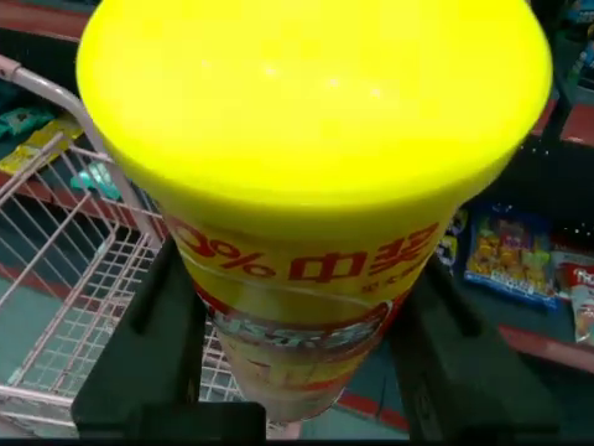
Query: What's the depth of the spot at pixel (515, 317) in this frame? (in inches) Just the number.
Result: 30.2
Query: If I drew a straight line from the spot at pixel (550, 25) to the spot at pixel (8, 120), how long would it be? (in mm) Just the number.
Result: 1215
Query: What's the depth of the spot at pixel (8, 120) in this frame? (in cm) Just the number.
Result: 102.3
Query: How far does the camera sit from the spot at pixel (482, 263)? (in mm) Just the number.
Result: 807
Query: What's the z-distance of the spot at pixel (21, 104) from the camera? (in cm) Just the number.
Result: 108.0
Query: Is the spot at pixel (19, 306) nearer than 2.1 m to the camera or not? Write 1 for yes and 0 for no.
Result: 1
